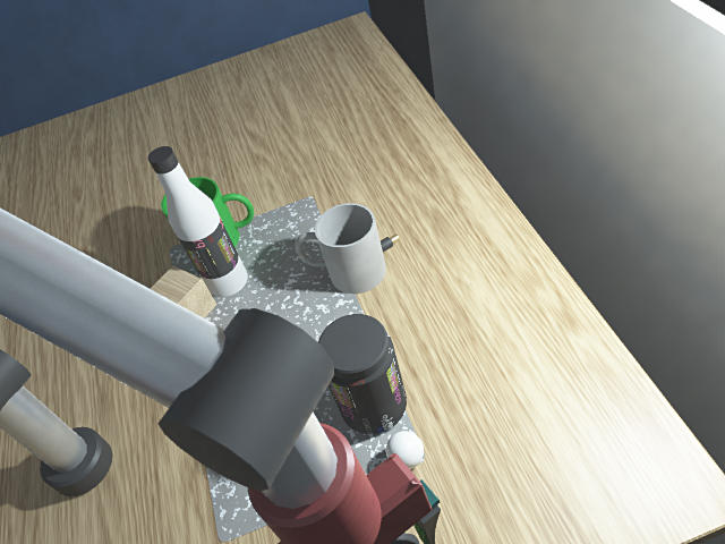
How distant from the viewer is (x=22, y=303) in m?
0.280

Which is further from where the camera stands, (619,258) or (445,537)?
(619,258)

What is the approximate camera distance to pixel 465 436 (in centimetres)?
69.5

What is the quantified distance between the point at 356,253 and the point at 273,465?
0.540 m

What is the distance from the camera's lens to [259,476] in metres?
0.264

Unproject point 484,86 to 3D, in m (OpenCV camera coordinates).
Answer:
(0.237, -0.361, 1.245)

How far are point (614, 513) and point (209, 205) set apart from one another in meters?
0.569

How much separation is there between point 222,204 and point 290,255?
0.395ft

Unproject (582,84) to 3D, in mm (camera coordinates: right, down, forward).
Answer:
(306, -260, 888)

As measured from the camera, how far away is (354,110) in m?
1.128

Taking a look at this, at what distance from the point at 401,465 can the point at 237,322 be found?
172 millimetres

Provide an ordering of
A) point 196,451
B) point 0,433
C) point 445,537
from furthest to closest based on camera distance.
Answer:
point 0,433 > point 445,537 > point 196,451

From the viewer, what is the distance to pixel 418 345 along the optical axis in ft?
2.571

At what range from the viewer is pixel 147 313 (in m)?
0.281

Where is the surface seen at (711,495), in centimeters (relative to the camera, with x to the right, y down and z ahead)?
(33.4, 21.4, 61.1)

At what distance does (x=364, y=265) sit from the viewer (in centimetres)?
81.7

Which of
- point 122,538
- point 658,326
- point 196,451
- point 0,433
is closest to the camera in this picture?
point 196,451

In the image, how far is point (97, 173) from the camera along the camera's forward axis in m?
1.145

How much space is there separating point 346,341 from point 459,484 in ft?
0.628

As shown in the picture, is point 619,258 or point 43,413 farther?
point 619,258

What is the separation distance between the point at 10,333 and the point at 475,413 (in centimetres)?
67.2

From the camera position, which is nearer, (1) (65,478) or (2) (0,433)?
(1) (65,478)

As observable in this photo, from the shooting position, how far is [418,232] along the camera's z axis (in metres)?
0.906
